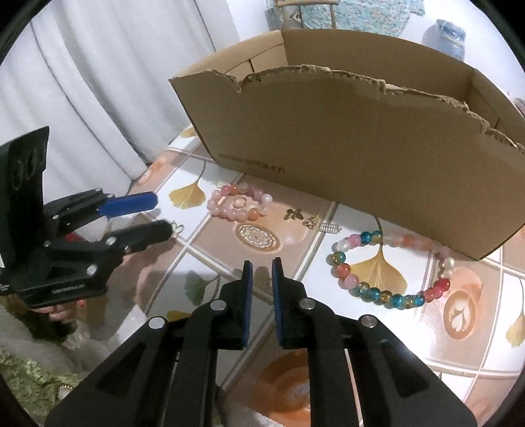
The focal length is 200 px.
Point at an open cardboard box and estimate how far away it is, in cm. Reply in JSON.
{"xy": [361, 138], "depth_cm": 9.9}
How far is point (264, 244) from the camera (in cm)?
16.2
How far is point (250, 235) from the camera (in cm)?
17.0
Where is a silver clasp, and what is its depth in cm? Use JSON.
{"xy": [330, 227], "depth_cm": 15.5}
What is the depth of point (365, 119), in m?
0.09
